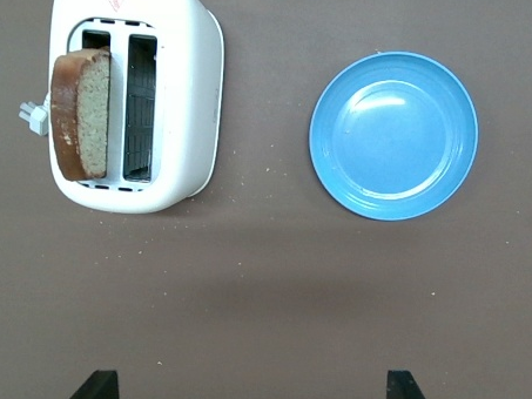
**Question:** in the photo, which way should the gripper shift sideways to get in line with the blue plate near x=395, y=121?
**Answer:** right

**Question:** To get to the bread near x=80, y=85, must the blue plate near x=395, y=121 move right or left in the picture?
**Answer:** left

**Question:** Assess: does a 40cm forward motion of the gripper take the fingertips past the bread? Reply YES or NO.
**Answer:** YES

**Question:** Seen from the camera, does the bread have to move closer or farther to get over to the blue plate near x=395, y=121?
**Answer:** farther

